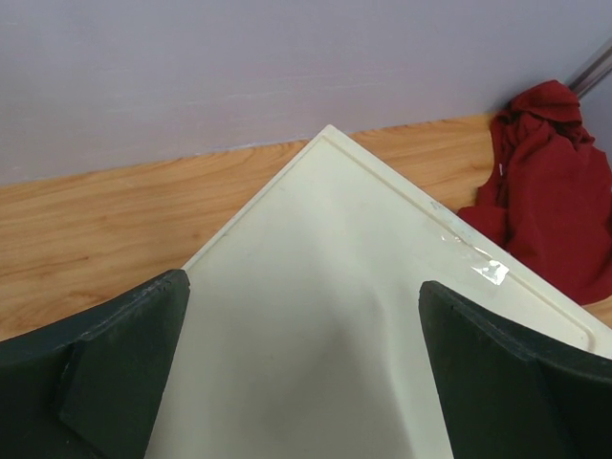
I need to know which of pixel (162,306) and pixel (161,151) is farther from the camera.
pixel (161,151)
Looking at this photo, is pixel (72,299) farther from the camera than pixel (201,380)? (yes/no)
yes
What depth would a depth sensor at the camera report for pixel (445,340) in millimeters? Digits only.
121
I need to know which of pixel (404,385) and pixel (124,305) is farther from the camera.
pixel (404,385)
